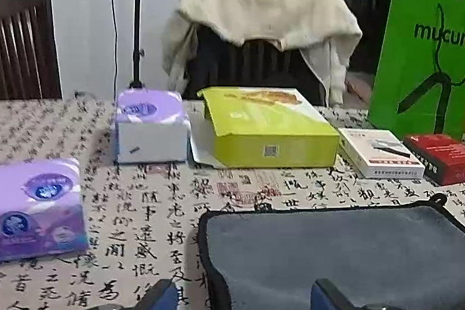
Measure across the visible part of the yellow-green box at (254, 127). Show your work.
True size ≈ 17.2 cm
Edges: (212, 127), (332, 127)
Size in pixels = 332 - 212 = 120 px
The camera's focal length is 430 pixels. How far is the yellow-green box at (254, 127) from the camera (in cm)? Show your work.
Depth = focal length · true size / size in pixels = 430 · 17.2 / 120 = 61.6 cm
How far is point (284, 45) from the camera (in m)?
1.472
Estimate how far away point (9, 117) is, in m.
0.693
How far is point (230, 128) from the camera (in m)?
0.571
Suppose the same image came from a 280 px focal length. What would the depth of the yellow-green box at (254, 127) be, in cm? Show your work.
Depth = focal length · true size / size in pixels = 280 · 17.2 / 120 = 40.1 cm
